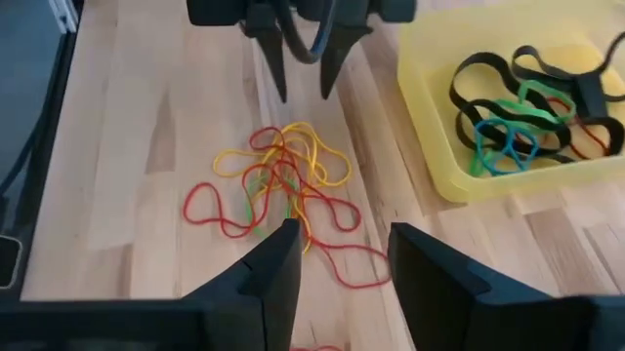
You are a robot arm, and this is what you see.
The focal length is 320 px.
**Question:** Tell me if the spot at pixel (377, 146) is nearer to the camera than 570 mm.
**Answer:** Yes

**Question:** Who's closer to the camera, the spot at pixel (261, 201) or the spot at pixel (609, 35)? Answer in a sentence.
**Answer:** The spot at pixel (261, 201) is in front.

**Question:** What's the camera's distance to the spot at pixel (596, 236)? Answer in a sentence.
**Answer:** It's roughly 270 mm from the lens.

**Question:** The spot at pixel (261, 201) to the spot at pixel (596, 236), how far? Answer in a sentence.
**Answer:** They're about 296 mm apart.

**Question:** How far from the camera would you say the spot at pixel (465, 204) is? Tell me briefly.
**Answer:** 289 mm.

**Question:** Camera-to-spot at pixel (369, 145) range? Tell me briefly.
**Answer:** Around 321 mm.

